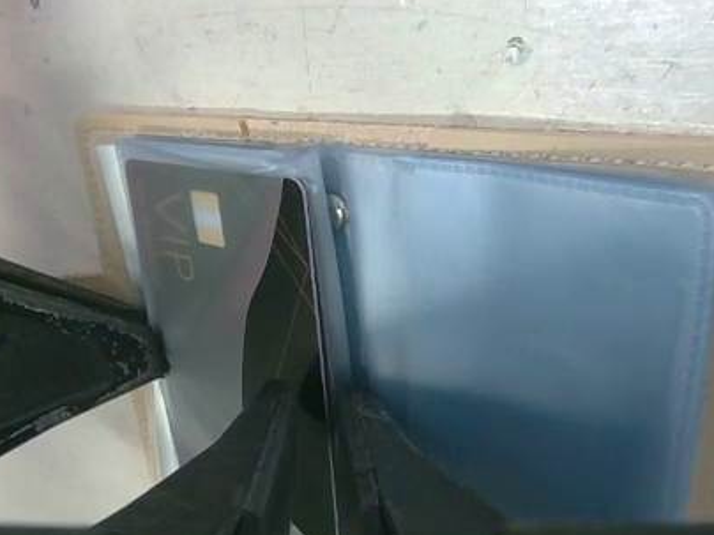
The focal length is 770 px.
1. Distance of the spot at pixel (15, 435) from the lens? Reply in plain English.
In camera coordinates, the spot at pixel (15, 435) has a depth of 6.6 inches.
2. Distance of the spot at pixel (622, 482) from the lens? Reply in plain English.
In camera coordinates, the spot at pixel (622, 482) has a depth of 4.6 inches.
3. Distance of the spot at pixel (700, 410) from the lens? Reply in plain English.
In camera coordinates, the spot at pixel (700, 410) has a depth of 4.2 inches.
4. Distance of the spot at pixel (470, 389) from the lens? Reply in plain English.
In camera coordinates, the spot at pixel (470, 389) has a depth of 5.2 inches.
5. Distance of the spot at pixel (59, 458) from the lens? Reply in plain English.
In camera coordinates, the spot at pixel (59, 458) has a depth of 10.5 inches.
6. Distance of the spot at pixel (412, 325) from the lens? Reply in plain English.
In camera coordinates, the spot at pixel (412, 325) has a depth of 5.4 inches.
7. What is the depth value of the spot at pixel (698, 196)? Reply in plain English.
From the lens, the spot at pixel (698, 196) is about 3.9 inches away.
